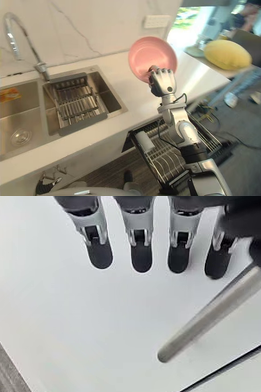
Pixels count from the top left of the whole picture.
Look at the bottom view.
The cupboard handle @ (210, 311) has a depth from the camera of 15.4 cm.
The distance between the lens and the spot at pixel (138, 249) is 16.6 cm.
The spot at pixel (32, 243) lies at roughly 34.4 cm from the camera.
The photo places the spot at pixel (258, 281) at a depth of 13.3 cm.
